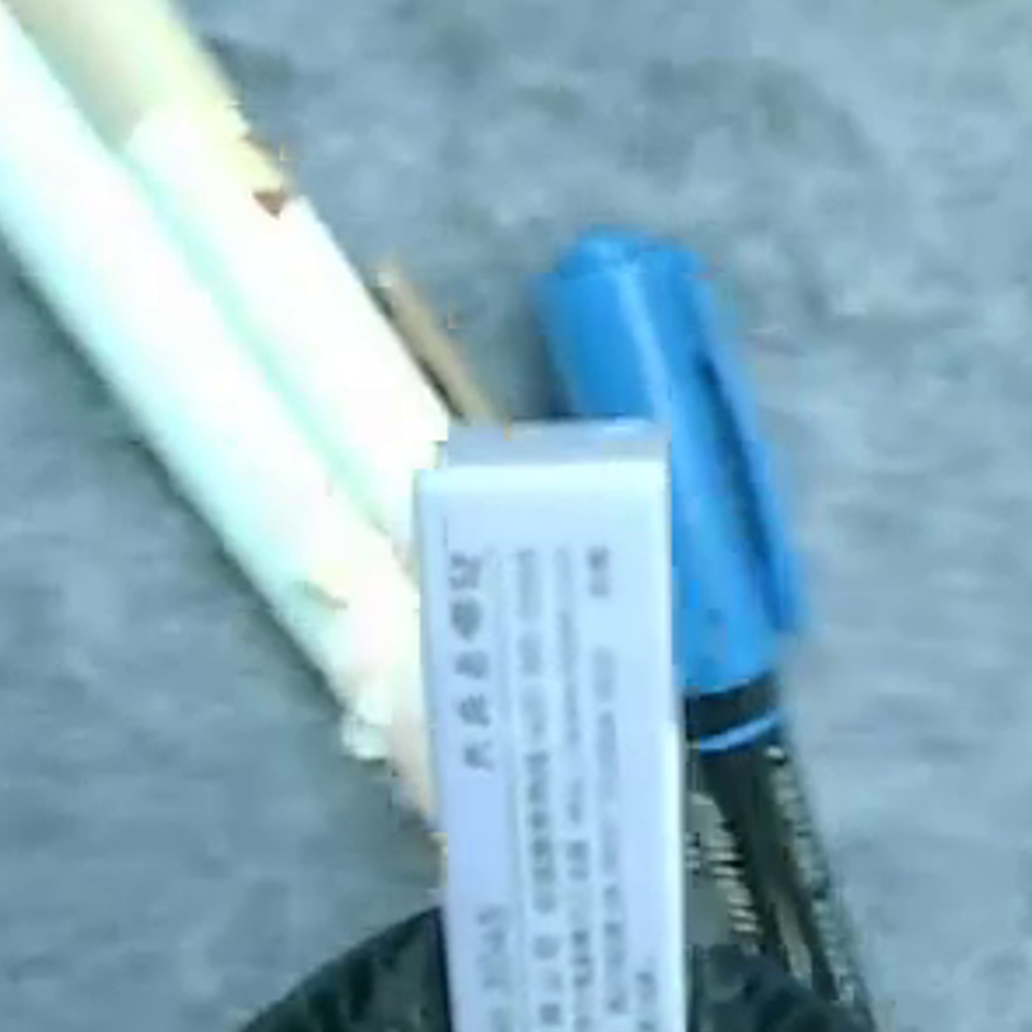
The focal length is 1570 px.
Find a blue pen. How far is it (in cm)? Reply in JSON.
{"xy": [627, 316], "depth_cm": 13.4}
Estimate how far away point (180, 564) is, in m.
0.151
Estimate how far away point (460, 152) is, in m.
0.138
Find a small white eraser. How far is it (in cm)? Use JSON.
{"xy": [540, 522], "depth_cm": 10.1}
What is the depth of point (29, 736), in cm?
15.7
